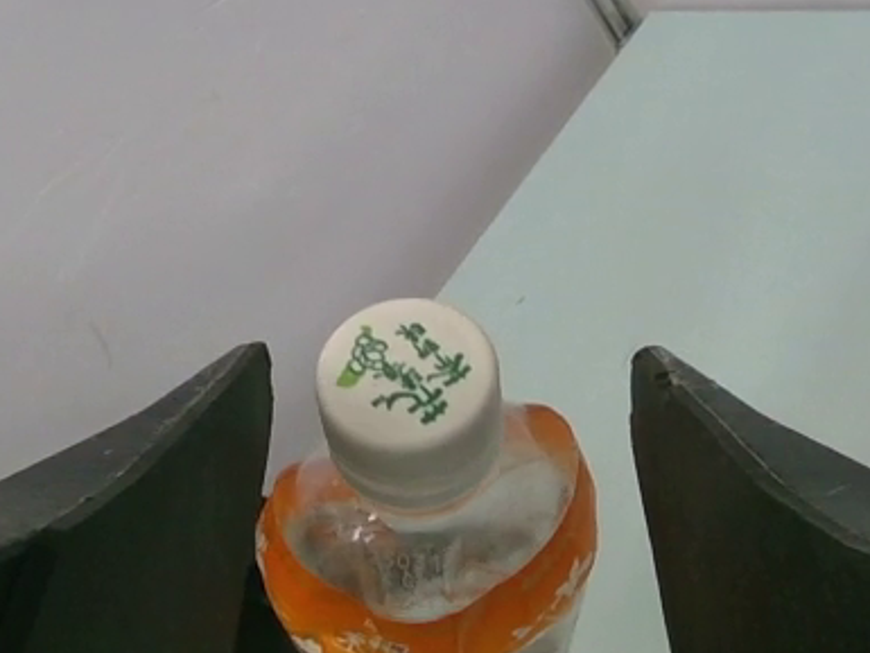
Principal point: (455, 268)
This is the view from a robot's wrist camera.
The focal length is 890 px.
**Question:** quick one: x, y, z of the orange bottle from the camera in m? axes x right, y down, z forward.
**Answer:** [-0.005, 0.052, 0.163]

